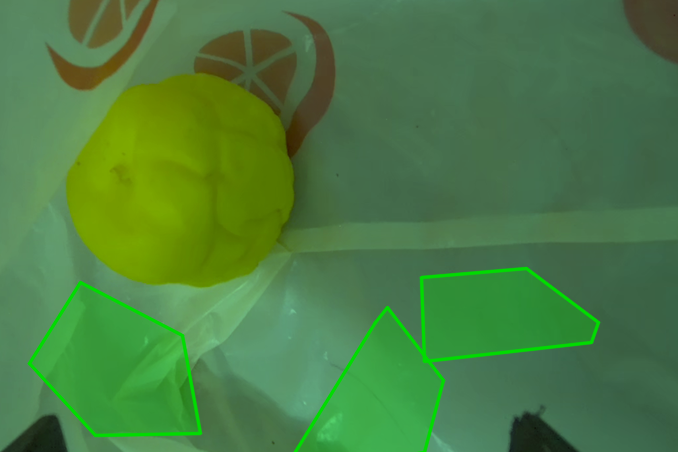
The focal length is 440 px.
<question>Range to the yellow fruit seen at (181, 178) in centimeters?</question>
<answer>It's 12.5 cm away.</answer>
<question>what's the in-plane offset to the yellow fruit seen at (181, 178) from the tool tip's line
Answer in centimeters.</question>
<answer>3.0 cm to the left and 3.3 cm up, then it's aligned.</answer>
